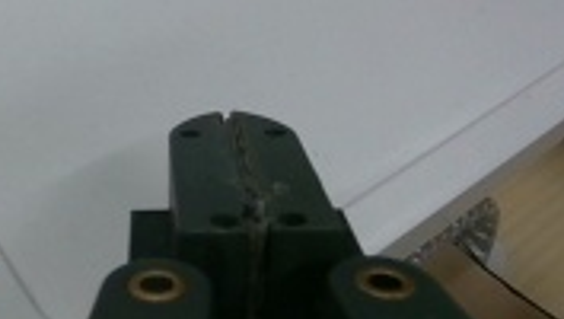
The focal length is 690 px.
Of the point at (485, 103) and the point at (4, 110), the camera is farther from the point at (485, 103).
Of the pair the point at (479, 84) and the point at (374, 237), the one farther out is the point at (479, 84).
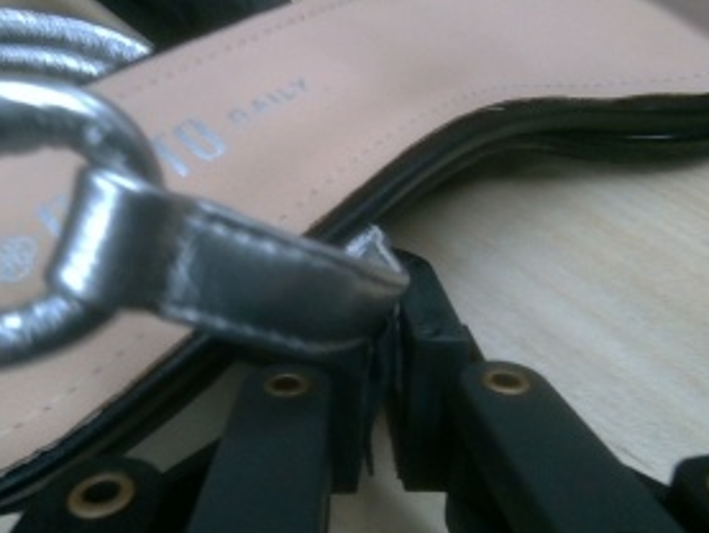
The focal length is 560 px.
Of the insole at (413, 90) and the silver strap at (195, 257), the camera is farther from the insole.
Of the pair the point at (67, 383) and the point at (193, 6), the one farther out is the point at (193, 6).
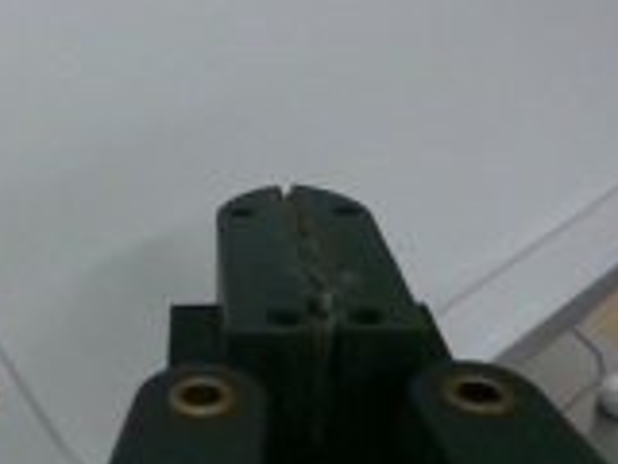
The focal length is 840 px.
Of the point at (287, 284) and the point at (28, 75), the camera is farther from the point at (28, 75).
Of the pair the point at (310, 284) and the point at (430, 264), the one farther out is the point at (430, 264).
